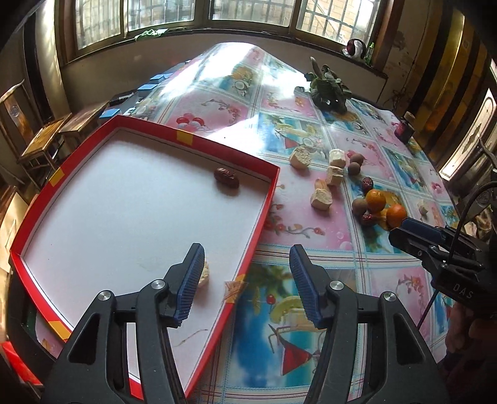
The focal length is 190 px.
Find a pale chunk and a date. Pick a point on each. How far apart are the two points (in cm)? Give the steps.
Pale chunk: at (321, 199), depth ≈ 21.7 cm
Date: at (223, 176), depth ≈ 21.2 cm
Difference across the image ≈ 11.9 cm
Depth difference = 21.7 − 21.2 = 0.5 cm
Total distance = √(difference across the image² + depth difference²) = √(11.9² + 0.5²) = 11.9 cm
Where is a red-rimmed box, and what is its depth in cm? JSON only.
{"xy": [137, 194], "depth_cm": 19.0}
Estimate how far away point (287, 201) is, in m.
0.226
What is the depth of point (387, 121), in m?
0.481
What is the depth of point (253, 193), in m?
0.220
